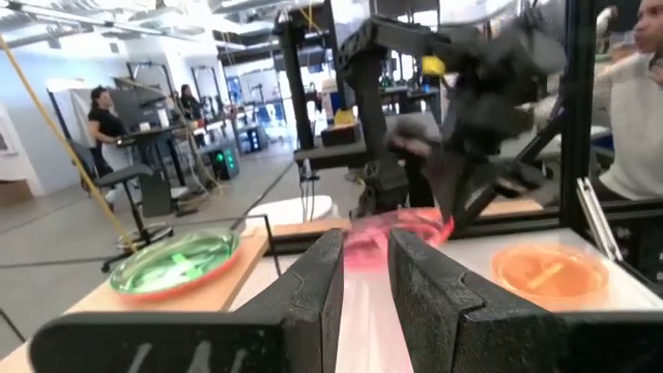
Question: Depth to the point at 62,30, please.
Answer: ~4643 millimeters

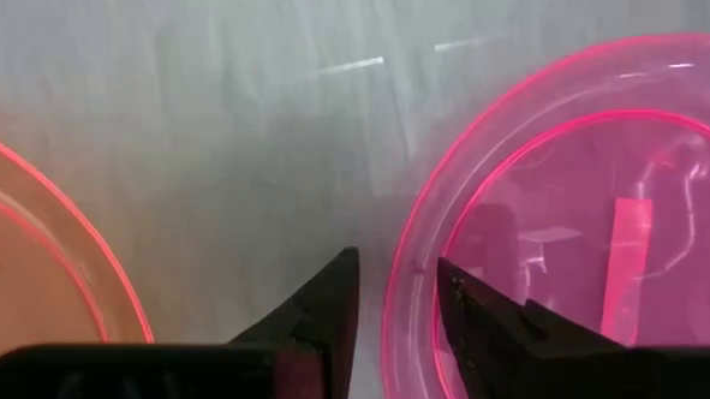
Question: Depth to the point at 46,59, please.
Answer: ~97 millimeters

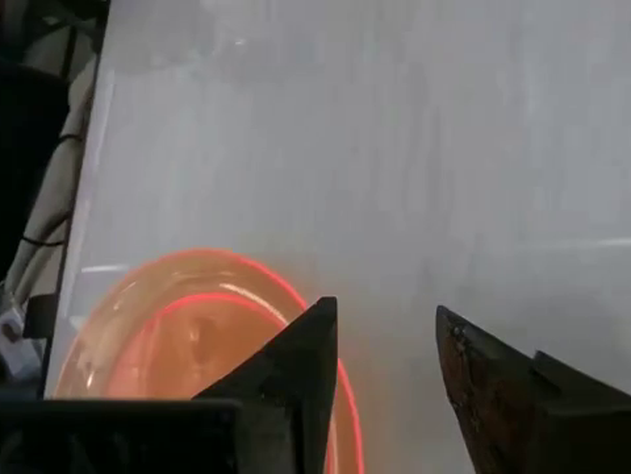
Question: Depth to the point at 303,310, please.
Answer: ~179 millimeters

